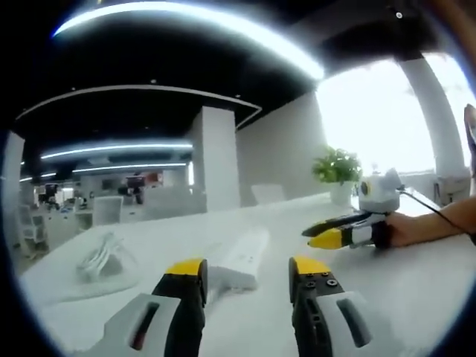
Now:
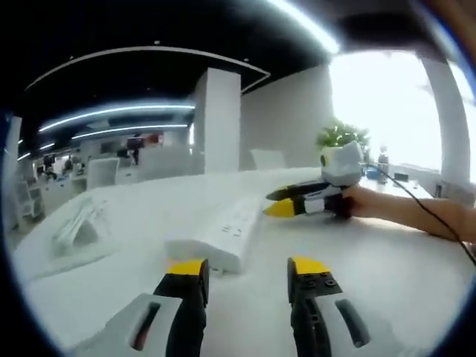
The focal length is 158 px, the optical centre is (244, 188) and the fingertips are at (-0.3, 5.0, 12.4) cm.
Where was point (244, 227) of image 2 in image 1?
[256, 255]
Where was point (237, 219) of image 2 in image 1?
[249, 249]
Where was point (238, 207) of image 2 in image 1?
[249, 239]
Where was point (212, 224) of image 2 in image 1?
[227, 254]
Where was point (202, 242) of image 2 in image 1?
[220, 266]
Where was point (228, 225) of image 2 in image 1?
[241, 254]
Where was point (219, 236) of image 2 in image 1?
[235, 262]
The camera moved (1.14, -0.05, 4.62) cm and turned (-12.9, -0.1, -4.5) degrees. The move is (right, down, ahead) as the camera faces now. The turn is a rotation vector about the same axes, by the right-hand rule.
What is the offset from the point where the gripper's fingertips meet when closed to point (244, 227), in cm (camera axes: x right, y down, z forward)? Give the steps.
Match in image 1: (256, 255)
Lens distortion: too large to triangulate
Depth by eye ≈ 19.4 cm
Right of the camera ≈ 0.0 cm
Down from the camera ≈ 5.0 cm
From the fingertips = (right, down, depth) − fingertips = (0.0, 5.0, 19.4) − (-0.3, 5.0, 12.4) = (0.3, 0.0, 7.0) cm
Between the fingers? no
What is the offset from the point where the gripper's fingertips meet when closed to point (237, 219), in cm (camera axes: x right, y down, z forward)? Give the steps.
Match in image 1: (249, 249)
Lens distortion: small
Without the rotation = (249, 249) rotated by (12.9, 0.1, 4.5) degrees = (246, 211)
Parallax in x = 246 − 237 = 9 px, too small to triangulate
Depth by eye ≈ 21.2 cm
Right of the camera = (x − centre x) × depth ÷ focal length = (237 − 244) × 21.2 ÷ 158 = -0.9 cm
Down from the camera = (y − centre y) × depth ÷ focal length = (219 − 188) × 21.2 ÷ 158 = 4.2 cm
From the fingertips = (right, down, depth) − fingertips = (-0.9, 4.2, 21.2) − (-0.3, 5.0, 12.4) = (-0.6, -0.8, 8.8) cm
Between the fingers? no
